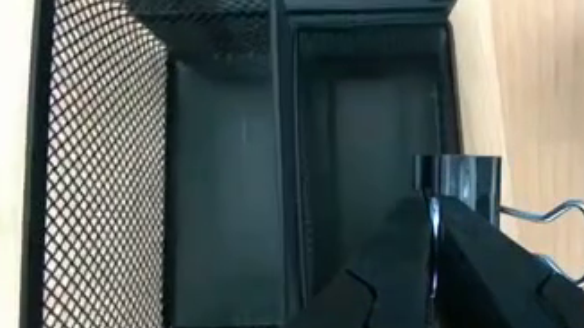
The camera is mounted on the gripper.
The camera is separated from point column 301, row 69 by 23.2 centimeters.
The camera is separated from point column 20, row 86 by 24.2 centimeters.
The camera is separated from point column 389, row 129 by 22.7 centimeters.
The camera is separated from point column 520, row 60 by 22.4 centimeters.
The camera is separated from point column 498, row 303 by 6.4 centimeters.
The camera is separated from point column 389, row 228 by 8.8 centimeters.
